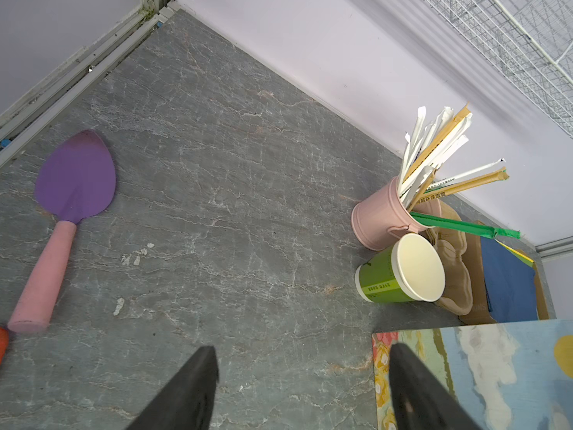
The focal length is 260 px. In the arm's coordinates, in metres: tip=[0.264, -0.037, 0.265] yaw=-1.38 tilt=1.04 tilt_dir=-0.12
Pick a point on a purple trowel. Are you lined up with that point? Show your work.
Purple trowel: at (75, 182)
Where the gripper would land, going straight down: (190, 366)
Error right in the picture ≈ -0.159 m
Error up in the picture ≈ 0.175 m
Picture right, in the arm's axes = (cos(yaw), sin(yaw)) = (cos(-1.38), sin(-1.38)) = (0.190, -0.982)
Picture up, in the arm's axes = (-sin(yaw), cos(yaw)) = (0.982, 0.190)
Move = error right × picture right + error up × picture up = -0.159 × (0.190, -0.982) + 0.175 × (0.982, 0.190) = (0.142, 0.189) m
Goal = tip + move = (0.264, -0.037) + (0.142, 0.189) = (0.406, 0.152) m
Distance to move = √(0.142² + 0.189²) = 0.236 m
Lined up (within 0.02 m)? 0.236 ≥ 0.02, so no
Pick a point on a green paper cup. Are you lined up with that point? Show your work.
Green paper cup: at (403, 273)
Where the gripper would land, going straight down: (190, 366)
Error right in the picture ≈ 0.229 m
Error up in the picture ≈ 0.096 m
Picture right, in the arm's axes = (cos(yaw), sin(yaw)) = (cos(-1.38), sin(-1.38)) = (0.190, -0.982)
Picture up, in the arm's axes = (-sin(yaw), cos(yaw)) = (0.982, 0.190)
Move = error right × picture right + error up × picture up = 0.229 × (0.190, -0.982) + 0.096 × (0.982, 0.190) = (0.138, -0.207) m
Goal = tip + move = (0.264, -0.037) + (0.138, -0.207) = (0.402, -0.244) m
Distance to move = √(0.138² + (-0.207)²) = 0.249 m
Lined up (within 0.02 m)? 0.249 ≥ 0.02, so no
